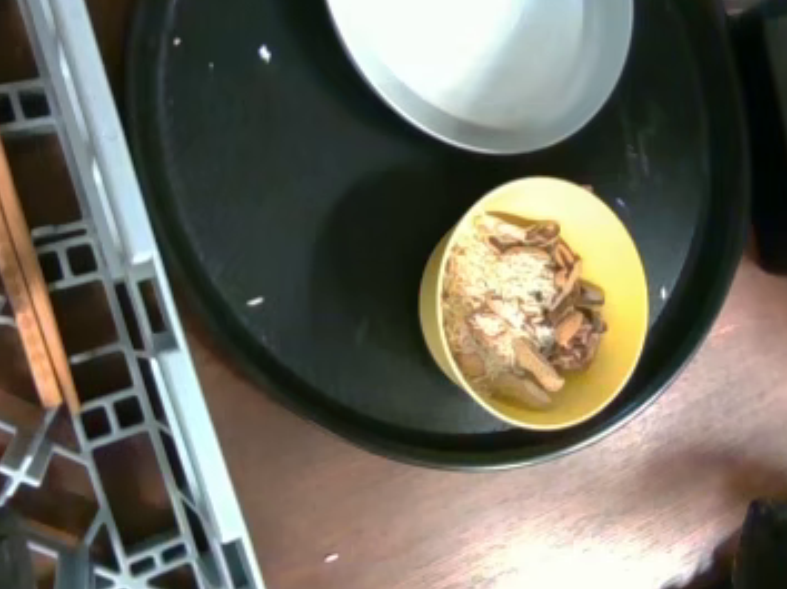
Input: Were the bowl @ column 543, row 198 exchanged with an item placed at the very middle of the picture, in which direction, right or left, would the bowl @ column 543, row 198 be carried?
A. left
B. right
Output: A
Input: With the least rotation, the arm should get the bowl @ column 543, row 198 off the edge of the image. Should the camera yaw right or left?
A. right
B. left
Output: B
